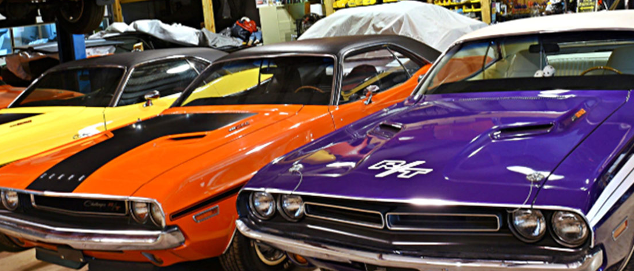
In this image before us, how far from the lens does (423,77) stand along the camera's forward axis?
4354 millimetres

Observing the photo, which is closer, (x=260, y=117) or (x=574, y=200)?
(x=574, y=200)

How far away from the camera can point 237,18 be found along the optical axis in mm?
15889

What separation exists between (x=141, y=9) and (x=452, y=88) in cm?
1436

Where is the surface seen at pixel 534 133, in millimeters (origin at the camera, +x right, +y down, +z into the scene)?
(942, -8, 3179)

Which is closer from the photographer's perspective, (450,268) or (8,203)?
(450,268)

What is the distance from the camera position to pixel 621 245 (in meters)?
2.64

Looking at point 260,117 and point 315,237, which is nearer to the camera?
point 315,237

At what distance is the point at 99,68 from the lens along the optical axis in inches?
250

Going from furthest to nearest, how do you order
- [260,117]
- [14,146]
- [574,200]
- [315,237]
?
1. [14,146]
2. [260,117]
3. [315,237]
4. [574,200]

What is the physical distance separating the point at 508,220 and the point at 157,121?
287 cm

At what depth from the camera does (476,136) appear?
10.6 ft

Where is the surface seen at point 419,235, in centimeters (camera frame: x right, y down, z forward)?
(40, 39, 282)

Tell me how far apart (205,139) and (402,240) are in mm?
1730

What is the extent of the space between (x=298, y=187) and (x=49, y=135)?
10.5 feet

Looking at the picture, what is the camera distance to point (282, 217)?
10.6ft

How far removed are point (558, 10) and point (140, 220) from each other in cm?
886

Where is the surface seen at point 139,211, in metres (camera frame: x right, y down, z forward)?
(-0.91, 0.39, 3.66)

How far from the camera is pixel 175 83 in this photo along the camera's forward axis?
6.37m

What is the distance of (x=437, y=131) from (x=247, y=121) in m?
1.42

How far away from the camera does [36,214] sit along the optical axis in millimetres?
4062

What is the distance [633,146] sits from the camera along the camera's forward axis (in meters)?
2.98

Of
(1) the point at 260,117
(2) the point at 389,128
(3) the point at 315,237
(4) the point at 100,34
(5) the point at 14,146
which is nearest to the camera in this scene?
(3) the point at 315,237
